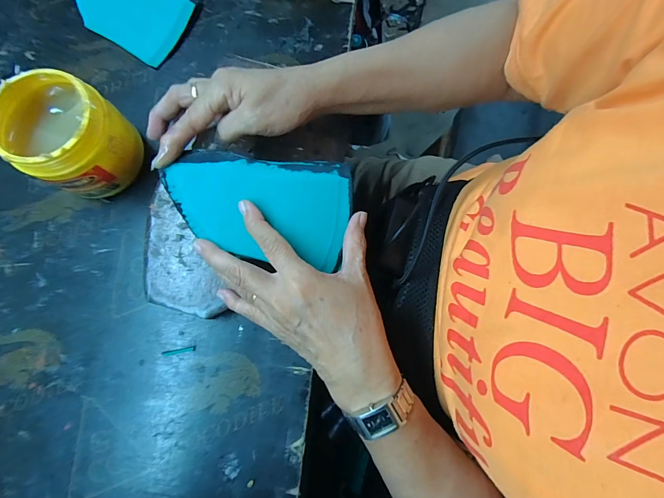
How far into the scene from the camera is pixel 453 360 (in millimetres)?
247

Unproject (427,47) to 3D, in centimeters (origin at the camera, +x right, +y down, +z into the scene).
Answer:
(8.4, -17.7, 29.6)

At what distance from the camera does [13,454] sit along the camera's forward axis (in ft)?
1.021

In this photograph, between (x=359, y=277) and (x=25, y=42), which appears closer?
(x=359, y=277)

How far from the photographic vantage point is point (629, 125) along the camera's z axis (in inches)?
6.91

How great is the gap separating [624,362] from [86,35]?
571 mm

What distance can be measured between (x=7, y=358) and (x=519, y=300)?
0.456 meters

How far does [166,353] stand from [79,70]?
1.117 ft

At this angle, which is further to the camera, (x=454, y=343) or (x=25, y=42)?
(x=25, y=42)

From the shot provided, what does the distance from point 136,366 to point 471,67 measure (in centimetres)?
42.0

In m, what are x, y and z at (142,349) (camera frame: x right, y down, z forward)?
(-0.185, 0.098, 0.329)

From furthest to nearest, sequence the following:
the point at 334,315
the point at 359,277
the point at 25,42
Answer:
the point at 25,42 > the point at 359,277 > the point at 334,315

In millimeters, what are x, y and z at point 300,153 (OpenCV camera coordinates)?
(-32, -97, 344)

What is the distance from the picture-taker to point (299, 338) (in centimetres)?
24.9

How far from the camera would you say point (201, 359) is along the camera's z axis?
0.326 m

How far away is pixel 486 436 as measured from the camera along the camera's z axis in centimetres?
21.0

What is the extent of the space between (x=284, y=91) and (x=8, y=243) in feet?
1.094

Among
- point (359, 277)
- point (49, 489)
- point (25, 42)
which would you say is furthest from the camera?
point (25, 42)

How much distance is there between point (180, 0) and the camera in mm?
393

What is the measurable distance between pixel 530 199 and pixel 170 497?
0.385 metres

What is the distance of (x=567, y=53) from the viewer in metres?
0.242

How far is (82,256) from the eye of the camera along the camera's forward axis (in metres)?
0.348

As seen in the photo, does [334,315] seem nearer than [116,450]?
Yes
